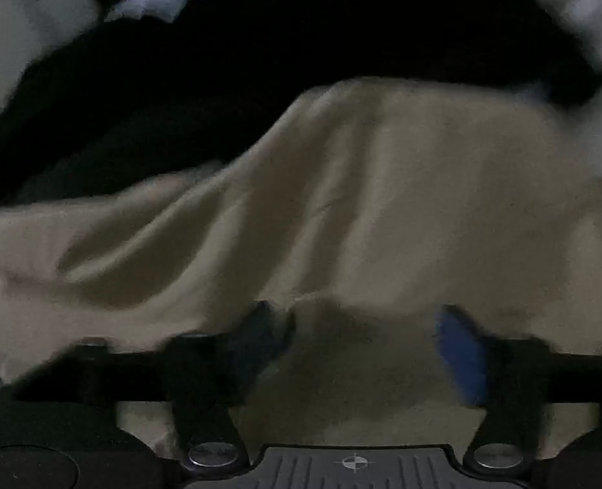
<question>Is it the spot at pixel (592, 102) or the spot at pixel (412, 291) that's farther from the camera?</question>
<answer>The spot at pixel (592, 102)</answer>
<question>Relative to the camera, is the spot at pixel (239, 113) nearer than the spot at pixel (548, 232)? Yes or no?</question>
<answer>No</answer>
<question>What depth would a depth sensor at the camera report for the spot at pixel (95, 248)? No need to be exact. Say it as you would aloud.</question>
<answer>Nineteen centimetres</answer>
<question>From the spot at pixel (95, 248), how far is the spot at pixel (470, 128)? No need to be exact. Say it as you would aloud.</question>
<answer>Seventeen centimetres</answer>
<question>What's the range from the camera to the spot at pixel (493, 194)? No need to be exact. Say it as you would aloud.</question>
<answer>Eighteen centimetres</answer>
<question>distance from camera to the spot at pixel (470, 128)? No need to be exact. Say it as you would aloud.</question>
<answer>Nineteen centimetres</answer>
